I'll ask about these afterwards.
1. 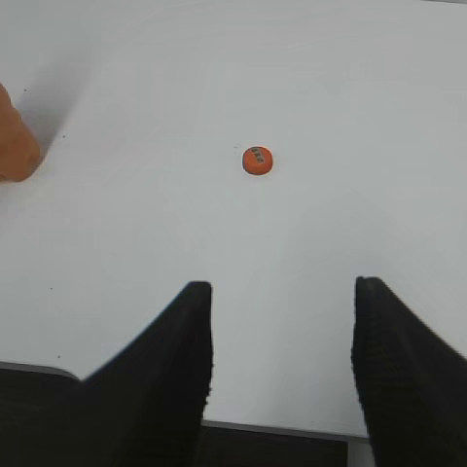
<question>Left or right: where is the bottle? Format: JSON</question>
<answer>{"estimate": "left"}</answer>
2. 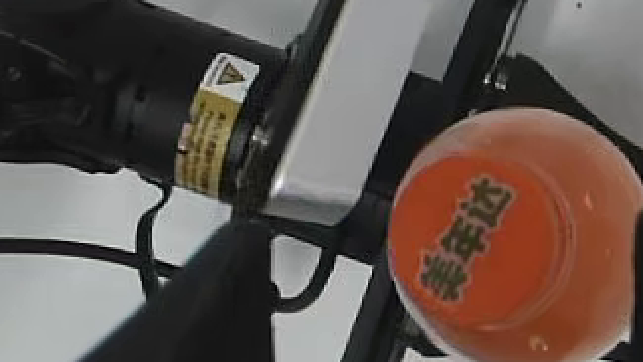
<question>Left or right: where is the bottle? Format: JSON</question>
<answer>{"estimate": "right"}</answer>
